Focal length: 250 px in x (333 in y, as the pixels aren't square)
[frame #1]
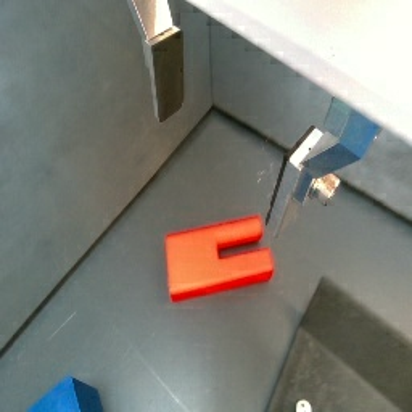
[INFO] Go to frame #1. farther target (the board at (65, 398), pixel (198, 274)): Pixel (198, 274).
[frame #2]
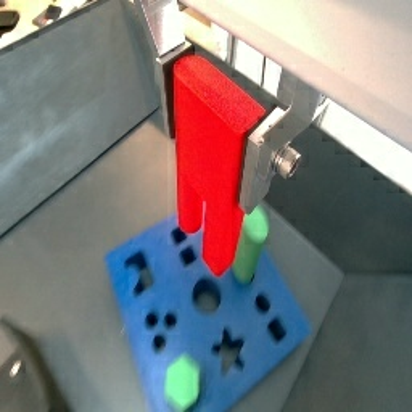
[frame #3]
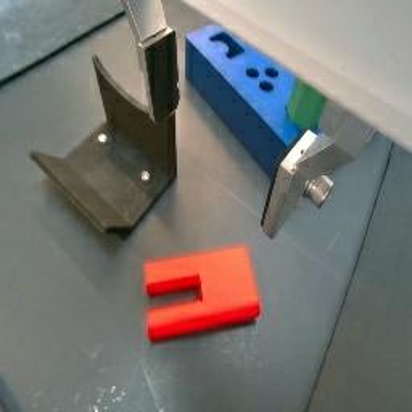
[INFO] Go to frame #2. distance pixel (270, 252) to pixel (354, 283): 13.8 centimetres.
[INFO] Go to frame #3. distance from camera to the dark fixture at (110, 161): 30.7 centimetres.
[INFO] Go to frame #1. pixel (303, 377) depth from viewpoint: 20.9 centimetres.
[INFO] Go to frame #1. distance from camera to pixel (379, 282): 25.0 centimetres.
